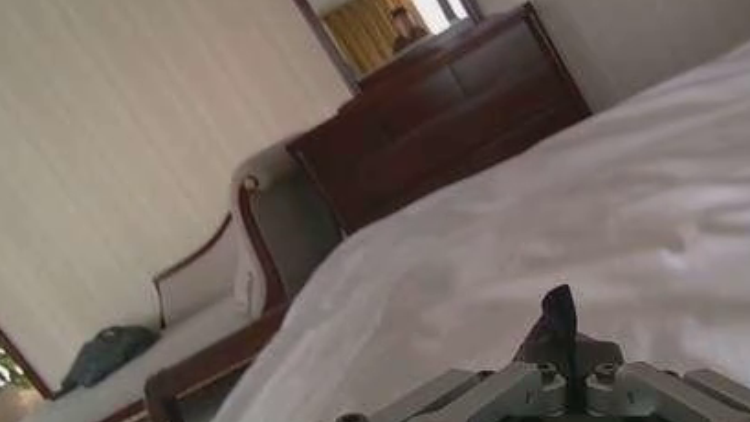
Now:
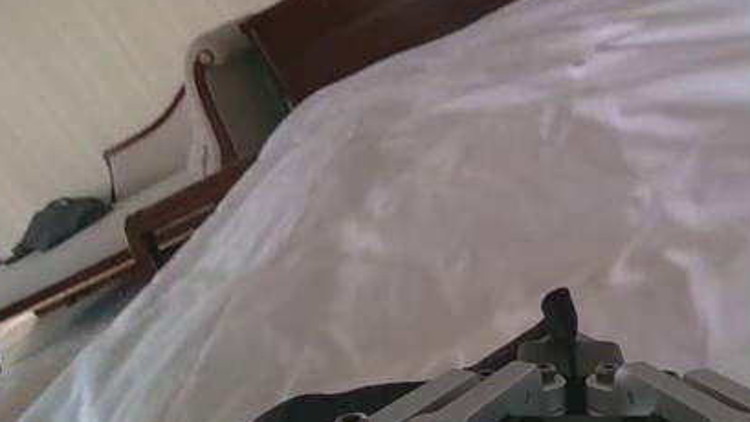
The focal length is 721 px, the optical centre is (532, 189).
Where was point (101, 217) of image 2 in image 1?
[148, 348]
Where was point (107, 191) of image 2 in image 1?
[156, 319]
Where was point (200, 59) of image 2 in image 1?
[245, 185]
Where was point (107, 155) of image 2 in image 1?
[157, 280]
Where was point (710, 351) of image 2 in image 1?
out of view
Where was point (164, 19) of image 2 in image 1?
[214, 141]
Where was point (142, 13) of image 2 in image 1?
[193, 137]
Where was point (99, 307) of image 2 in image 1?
out of view
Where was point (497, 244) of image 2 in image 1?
out of view
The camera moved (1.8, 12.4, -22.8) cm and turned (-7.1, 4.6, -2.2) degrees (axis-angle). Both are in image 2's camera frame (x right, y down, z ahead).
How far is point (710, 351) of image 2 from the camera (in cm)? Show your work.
In image 1: out of view, so can't triangulate
Depth ≈ 35.2 cm
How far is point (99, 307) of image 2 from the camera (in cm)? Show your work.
In image 1: out of view, so can't triangulate
Depth ≈ 350.6 cm
